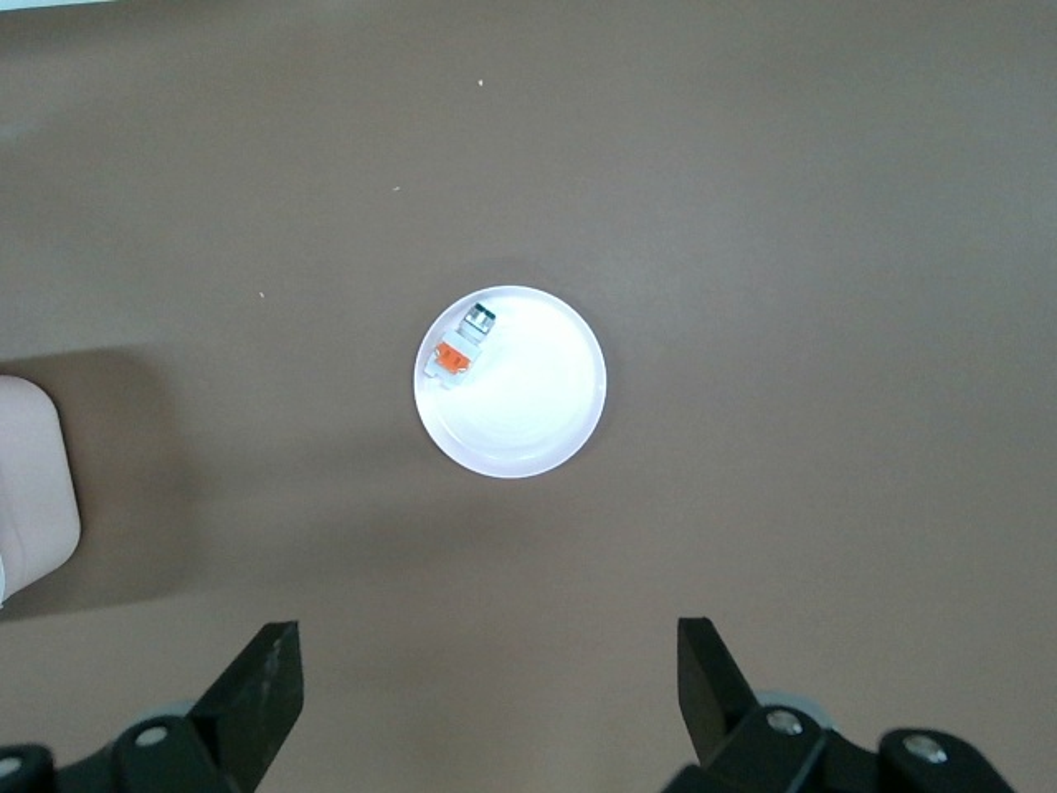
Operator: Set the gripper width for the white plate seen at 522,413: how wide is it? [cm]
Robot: about 18.4 centimeters
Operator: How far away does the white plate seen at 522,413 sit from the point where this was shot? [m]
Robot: about 0.628 meters
